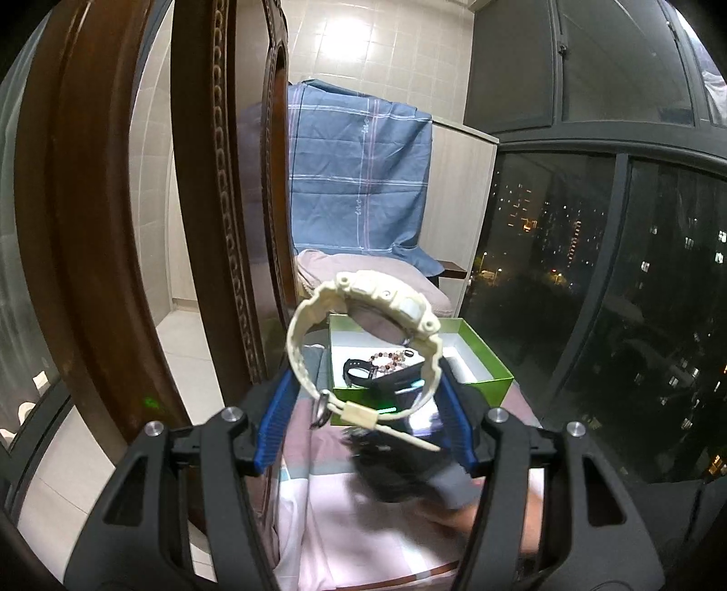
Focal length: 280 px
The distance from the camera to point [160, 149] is 87.9 centimeters.
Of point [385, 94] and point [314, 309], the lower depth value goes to point [314, 309].
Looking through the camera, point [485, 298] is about 133.6 centimeters away.
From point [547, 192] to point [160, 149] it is 168.0 centimeters.
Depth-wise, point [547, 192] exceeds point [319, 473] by 64.9 centimeters.
